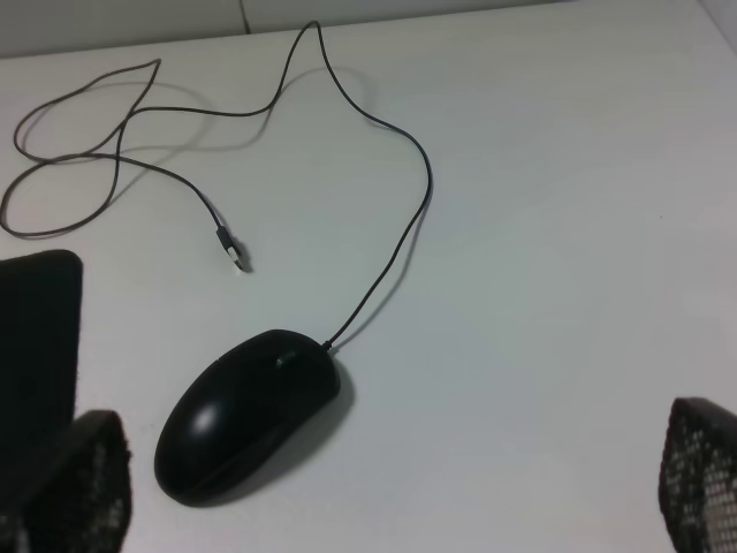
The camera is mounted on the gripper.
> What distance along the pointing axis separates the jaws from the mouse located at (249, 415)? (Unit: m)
About 0.214 m.
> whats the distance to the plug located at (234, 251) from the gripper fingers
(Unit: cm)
36.8 cm in a straight line.
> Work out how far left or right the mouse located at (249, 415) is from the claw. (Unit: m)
Best guess: 0.060 m to the left.
